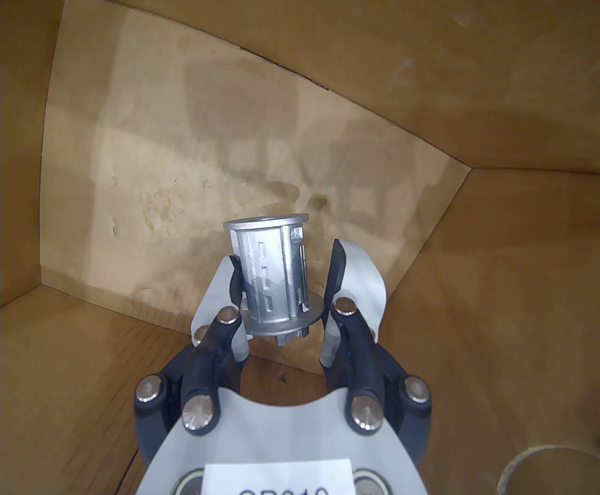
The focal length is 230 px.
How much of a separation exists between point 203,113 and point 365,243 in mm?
144

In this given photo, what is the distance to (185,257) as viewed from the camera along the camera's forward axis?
0.175 meters

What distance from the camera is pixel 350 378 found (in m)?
0.066

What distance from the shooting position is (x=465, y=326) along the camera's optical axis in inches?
4.70

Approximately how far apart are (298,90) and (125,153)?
123 millimetres

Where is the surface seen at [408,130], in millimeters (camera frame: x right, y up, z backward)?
(73, 75, -143)

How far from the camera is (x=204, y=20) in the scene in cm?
10.8

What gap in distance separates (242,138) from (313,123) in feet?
0.156

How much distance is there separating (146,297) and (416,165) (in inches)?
9.18

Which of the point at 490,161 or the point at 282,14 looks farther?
the point at 490,161

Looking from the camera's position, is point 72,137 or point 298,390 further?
point 298,390

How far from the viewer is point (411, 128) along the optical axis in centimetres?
13.8

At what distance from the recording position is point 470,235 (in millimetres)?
137

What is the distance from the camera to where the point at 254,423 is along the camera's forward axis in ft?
0.180

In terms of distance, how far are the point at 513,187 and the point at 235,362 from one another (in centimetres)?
16.5

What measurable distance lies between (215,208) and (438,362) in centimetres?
17.1

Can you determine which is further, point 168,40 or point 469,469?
point 168,40

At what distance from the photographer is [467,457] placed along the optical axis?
92 mm

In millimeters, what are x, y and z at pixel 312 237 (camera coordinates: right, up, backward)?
(13, 5, -172)

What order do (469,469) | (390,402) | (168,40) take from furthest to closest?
1. (168,40)
2. (469,469)
3. (390,402)

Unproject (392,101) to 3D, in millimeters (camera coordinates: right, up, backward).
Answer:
(50, 75, -114)

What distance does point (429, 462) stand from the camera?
107mm

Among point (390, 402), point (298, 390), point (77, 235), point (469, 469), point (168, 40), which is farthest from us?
point (298, 390)
